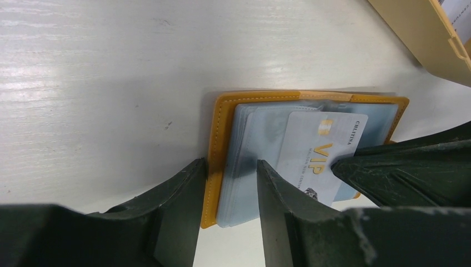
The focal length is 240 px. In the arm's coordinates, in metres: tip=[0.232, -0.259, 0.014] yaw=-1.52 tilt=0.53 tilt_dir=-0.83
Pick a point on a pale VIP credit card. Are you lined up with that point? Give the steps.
Pale VIP credit card: pixel (322, 134)
Where the gripper would land: (231, 163)
Offset right in the image ≈ 0.064 m
Offset up in the image ≈ 0.009 m
Image right, in the arm's axes = (cos(yaw), sin(yaw)) = (cos(-1.52), sin(-1.52)) = (0.051, -0.999)
Image up, in the arm's axes = (-sin(yaw), cos(yaw)) = (0.999, 0.051)
Move = offset right × image right + offset up × image up = 0.064 × (0.051, -0.999) + 0.009 × (0.999, 0.051) = (0.012, -0.063) m
New position = tip + move = (0.232, -0.259) + (0.012, -0.063) = (0.244, -0.322) m
Distance to move = √(0.012² + (-0.063)²) = 0.064 m
Lined up (within 0.02 m)? 0.064 ≥ 0.02, so no
